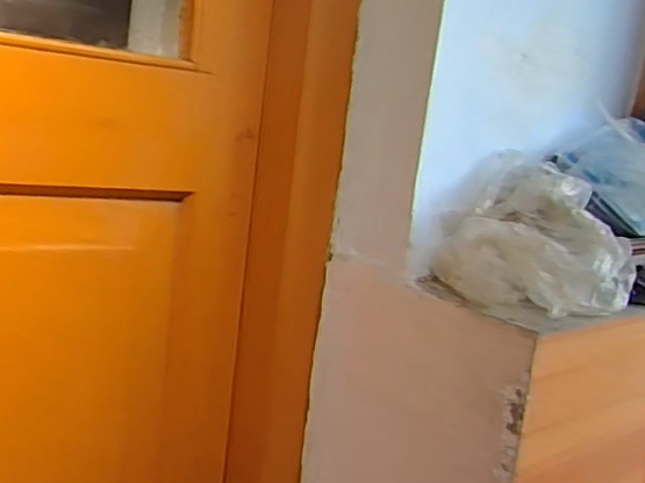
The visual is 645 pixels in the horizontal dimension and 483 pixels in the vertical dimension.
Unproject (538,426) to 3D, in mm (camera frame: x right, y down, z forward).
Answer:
(301, 258, 933)

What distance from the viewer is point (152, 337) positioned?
2.035ft

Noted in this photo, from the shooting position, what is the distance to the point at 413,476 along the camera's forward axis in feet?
1.867

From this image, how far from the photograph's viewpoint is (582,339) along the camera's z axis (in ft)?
2.821

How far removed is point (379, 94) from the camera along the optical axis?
1.890ft

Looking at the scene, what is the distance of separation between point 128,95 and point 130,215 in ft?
0.350

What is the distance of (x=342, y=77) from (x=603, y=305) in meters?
0.290

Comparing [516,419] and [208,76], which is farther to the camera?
[208,76]

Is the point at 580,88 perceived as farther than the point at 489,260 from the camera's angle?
Yes

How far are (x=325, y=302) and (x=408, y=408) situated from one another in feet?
0.409

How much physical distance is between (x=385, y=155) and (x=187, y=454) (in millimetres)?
349

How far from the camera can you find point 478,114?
60.4 cm

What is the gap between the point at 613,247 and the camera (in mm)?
512

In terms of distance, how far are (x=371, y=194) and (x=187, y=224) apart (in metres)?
0.172

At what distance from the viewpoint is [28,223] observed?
562 mm

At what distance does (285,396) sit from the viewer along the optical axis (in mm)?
641

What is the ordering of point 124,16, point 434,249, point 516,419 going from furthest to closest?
point 124,16 > point 434,249 > point 516,419

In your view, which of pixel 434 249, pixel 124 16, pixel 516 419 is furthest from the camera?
pixel 124 16

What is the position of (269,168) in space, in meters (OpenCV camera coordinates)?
(-0.049, -0.066, 0.602)

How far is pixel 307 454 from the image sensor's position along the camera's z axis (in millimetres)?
661

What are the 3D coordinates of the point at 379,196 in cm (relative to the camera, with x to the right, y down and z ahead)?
(4.9, -3.9, 57.8)
